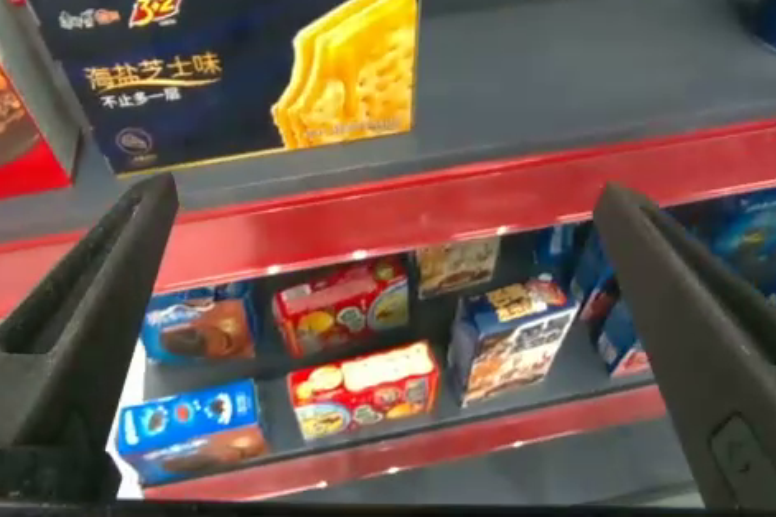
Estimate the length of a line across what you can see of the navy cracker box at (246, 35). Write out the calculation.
True span ≈ 15.3 cm
Endpoints: (60, 63), (416, 10)
Apparent span = √((416 − 60)² + (63 − 10)²) = 360 px
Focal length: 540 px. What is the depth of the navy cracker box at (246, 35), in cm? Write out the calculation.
Distance = focal length × true span / apparent span = 540 × 15.3 / 360 = 22.9 cm
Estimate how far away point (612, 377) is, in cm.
58.9
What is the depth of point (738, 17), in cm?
35.5
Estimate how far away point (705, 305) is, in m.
0.09
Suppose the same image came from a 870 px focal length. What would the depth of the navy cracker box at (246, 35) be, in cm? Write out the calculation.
Distance = focal length × true span / apparent span = 870 × 15.3 / 360 = 37.0 cm
